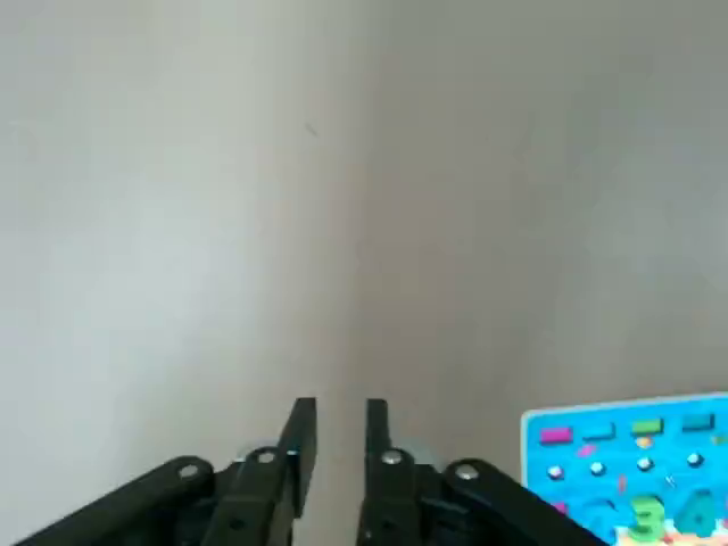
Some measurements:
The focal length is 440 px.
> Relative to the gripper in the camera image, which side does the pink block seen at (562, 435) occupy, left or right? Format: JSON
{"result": "right"}
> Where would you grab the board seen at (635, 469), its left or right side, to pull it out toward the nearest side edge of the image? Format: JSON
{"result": "right"}
